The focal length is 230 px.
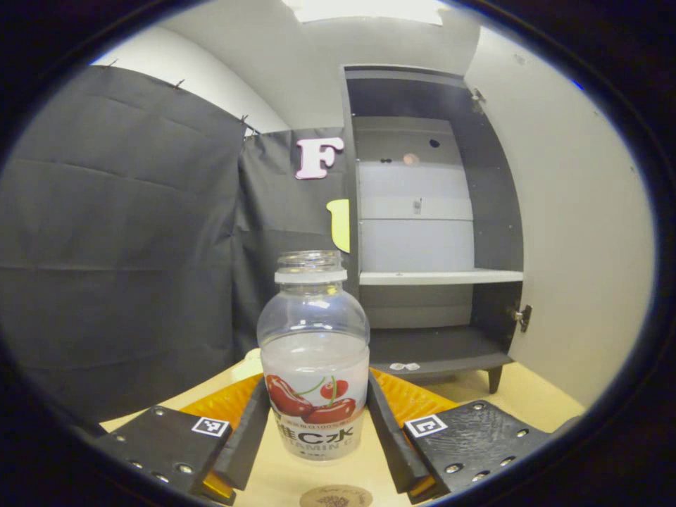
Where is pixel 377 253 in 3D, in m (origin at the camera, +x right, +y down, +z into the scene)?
(0.114, 0.001, 0.648)

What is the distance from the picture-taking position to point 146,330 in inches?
22.14

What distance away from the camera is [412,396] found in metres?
0.103

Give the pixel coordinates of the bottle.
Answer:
(313, 366)

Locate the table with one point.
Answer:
[524,398]

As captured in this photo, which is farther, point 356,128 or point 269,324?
point 356,128

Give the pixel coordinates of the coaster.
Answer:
[335, 496]

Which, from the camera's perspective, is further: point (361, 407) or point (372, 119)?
point (372, 119)

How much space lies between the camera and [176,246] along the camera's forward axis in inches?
29.13

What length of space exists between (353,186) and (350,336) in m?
0.349

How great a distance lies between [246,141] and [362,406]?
5.038ft

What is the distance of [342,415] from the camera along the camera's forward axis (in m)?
0.096

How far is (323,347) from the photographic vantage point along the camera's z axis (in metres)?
0.102

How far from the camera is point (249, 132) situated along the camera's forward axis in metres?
1.318

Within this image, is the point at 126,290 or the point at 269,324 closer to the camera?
the point at 269,324

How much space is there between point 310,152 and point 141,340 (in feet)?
4.422

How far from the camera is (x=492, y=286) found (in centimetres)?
48.3

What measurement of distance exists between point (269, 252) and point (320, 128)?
3.092 ft

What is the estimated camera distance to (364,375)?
0.110 m

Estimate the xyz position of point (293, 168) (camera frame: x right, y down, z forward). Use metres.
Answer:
(-0.241, -0.550, 1.181)
